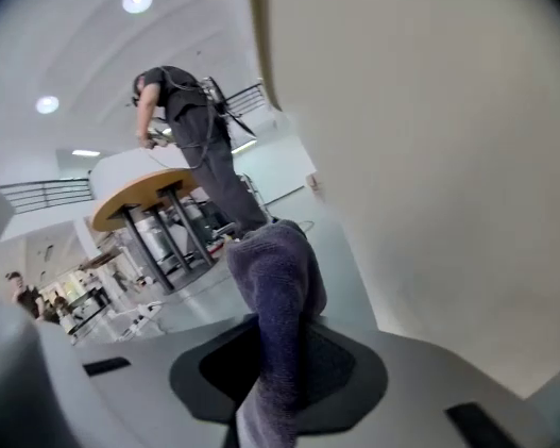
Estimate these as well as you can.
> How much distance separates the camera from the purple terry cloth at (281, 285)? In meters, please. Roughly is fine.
Approximately 0.09m.
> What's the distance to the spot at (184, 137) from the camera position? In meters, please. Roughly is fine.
Its depth is about 0.81m.
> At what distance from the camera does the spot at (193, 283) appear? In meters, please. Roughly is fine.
Looks like 0.97m.
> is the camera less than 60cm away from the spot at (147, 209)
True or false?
false
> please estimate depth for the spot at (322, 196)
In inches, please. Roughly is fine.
Depth: 74in.
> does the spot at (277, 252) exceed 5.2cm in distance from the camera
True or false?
true
